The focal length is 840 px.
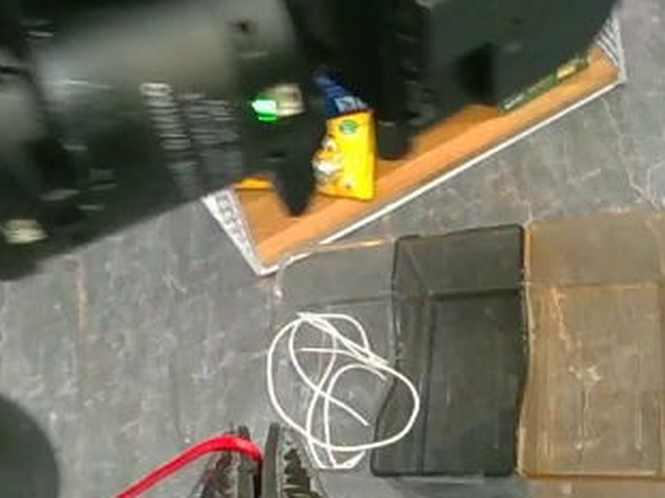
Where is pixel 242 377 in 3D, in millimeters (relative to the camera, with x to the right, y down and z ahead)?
(-66, 94, 604)

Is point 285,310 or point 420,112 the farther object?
point 285,310

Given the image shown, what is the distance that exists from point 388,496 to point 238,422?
0.128 meters

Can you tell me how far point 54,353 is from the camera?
68.7 centimetres

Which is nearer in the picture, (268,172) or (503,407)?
(268,172)

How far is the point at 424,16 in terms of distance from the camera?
15.8 centimetres

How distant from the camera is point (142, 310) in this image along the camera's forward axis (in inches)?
26.69

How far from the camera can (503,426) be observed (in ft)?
1.682

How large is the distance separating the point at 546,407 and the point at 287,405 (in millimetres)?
174

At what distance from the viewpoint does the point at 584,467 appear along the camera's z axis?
484 mm

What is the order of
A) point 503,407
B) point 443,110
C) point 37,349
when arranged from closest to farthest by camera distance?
point 443,110 < point 503,407 < point 37,349

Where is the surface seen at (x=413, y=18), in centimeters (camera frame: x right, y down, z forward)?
(1.4, -4.2, 16.0)

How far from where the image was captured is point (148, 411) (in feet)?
2.025

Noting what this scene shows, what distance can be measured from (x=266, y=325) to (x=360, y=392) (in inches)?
3.98

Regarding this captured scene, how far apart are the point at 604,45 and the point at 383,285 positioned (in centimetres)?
23.5

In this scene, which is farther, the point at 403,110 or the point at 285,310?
the point at 285,310

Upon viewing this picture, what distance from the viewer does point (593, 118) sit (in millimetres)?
625

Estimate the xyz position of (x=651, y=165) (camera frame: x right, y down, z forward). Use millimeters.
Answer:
(212, -54, 586)

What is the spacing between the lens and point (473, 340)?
0.553 m

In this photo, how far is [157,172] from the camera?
16.6 centimetres

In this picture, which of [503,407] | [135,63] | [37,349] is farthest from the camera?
[37,349]

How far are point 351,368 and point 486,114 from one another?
219mm

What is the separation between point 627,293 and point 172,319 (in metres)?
0.336
